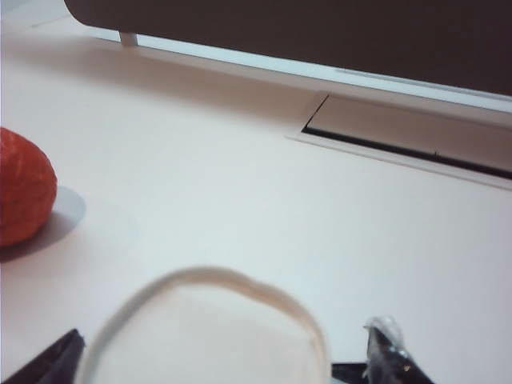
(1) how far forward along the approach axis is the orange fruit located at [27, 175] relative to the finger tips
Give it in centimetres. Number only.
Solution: 11.7
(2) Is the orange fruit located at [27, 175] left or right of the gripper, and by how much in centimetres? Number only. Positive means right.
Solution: -12.6
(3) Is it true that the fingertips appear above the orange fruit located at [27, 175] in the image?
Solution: no
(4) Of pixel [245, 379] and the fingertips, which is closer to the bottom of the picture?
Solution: pixel [245, 379]
